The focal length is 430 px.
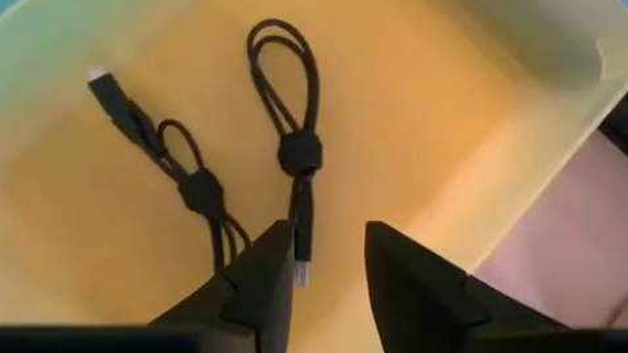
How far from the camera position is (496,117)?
0.775ft

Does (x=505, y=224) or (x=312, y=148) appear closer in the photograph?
(x=505, y=224)

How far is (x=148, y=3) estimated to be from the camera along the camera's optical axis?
0.653ft

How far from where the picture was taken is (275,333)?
73 millimetres

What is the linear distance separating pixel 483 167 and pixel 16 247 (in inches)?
9.16

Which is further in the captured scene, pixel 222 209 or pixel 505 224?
pixel 222 209

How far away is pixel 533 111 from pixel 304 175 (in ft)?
0.421

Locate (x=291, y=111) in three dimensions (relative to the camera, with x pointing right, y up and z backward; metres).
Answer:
(-0.012, 0.034, -0.222)

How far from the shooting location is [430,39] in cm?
23.8

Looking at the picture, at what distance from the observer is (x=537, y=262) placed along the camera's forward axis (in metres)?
0.228

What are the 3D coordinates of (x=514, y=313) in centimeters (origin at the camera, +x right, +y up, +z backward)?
(2.9, -2.0, -6.4)

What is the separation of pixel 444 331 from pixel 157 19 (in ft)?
0.663

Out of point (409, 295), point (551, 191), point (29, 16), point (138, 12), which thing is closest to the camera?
point (409, 295)

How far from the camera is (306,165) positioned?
0.658ft

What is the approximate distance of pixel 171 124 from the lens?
210 millimetres

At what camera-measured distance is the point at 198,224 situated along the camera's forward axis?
209 mm

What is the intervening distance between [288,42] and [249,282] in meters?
0.176
